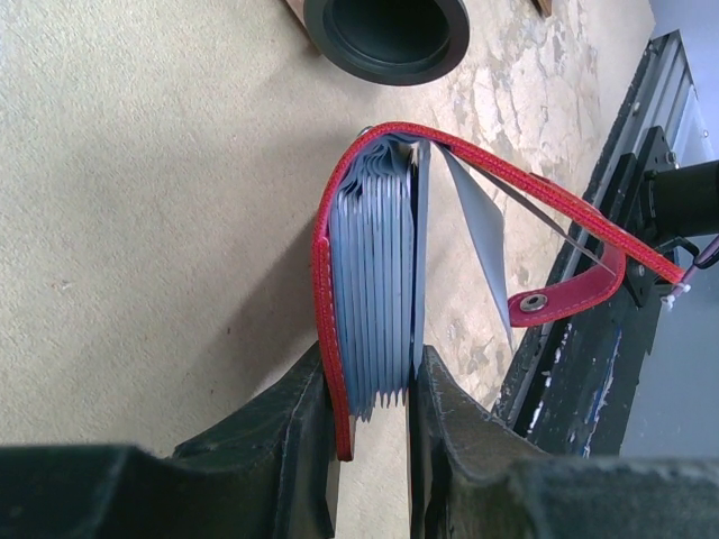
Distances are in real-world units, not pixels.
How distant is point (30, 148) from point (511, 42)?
27.5cm

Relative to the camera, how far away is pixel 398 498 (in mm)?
206

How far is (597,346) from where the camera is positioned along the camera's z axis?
340mm

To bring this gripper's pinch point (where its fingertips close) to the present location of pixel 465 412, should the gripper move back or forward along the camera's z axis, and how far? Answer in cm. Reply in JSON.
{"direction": "back", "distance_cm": 6.1}

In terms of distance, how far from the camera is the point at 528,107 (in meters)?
0.312

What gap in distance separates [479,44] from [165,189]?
0.208 meters

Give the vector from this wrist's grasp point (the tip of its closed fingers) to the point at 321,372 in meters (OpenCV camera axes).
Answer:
(-0.014, -0.001, -0.035)

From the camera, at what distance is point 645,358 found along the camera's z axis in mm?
397

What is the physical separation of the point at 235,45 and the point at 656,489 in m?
0.183

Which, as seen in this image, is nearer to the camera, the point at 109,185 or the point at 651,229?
the point at 109,185

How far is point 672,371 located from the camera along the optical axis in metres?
0.439

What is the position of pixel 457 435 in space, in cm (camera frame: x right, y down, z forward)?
(1.6, 2.7, 7.6)

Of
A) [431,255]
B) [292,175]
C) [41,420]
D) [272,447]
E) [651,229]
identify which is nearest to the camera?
[272,447]

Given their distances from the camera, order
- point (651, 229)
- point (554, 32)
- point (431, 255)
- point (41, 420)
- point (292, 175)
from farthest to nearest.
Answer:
point (651, 229) > point (554, 32) > point (431, 255) > point (292, 175) > point (41, 420)

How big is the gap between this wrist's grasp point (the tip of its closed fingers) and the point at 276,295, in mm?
48

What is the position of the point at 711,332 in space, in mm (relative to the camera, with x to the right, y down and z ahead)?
(430, 78, 552)

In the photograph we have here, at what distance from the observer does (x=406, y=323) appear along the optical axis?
0.372ft

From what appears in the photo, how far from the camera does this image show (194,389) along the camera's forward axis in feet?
0.509

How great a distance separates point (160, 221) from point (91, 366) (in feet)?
0.149

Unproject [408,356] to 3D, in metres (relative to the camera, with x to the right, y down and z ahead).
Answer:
(0.012, 0.021, 0.115)

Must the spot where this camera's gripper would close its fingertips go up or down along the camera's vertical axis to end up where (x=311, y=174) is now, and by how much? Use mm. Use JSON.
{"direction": "up", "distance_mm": 62}

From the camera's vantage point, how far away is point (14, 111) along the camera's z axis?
0.132 meters

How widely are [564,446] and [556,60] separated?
0.273m

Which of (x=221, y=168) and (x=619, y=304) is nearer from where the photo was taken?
(x=221, y=168)

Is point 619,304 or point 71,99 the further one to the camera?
point 619,304

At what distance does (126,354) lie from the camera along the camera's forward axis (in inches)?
5.66

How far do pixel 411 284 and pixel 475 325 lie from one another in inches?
5.96
